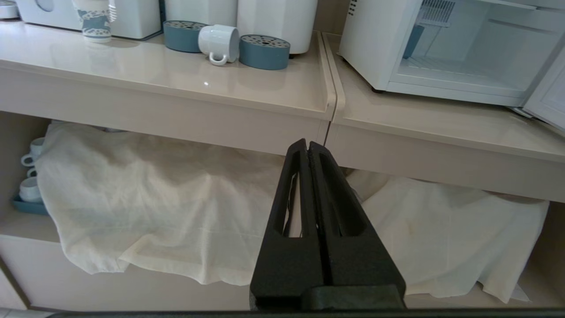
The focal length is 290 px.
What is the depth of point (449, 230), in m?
0.746
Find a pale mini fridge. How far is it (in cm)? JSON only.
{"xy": [464, 50], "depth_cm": 78.4}
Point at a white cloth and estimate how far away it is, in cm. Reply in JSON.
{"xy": [157, 201], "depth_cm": 76.1}
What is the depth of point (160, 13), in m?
0.785
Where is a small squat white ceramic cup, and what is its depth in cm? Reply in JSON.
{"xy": [30, 194], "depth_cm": 80.5}
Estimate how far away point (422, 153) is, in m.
0.525
